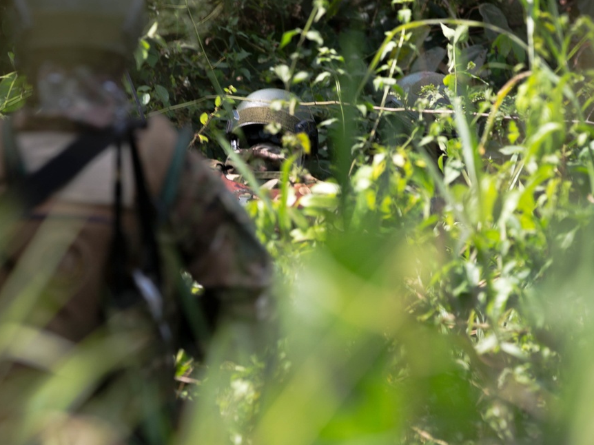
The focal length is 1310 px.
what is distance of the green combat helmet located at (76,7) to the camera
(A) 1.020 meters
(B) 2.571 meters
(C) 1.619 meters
B
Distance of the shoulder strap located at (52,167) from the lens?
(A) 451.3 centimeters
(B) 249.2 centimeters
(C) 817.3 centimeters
B
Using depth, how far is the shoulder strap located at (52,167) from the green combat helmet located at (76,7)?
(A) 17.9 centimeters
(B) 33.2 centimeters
B
